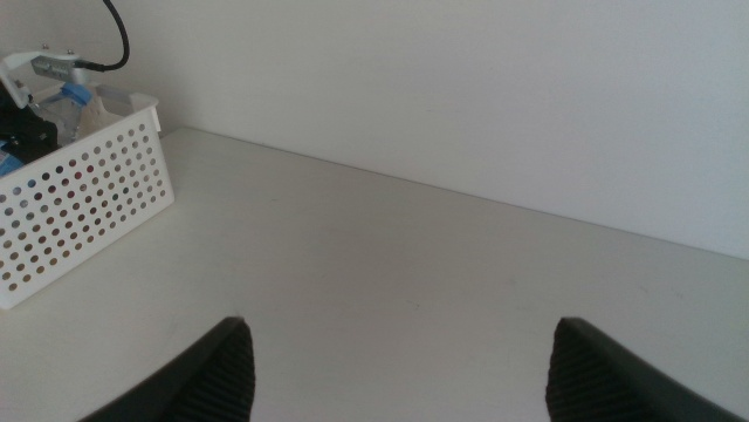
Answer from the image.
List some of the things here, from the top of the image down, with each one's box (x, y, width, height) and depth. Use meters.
clear plastic bottle: [32, 83, 59, 64], 0.600 m
white perforated plastic basket: [0, 84, 173, 225], 0.581 m

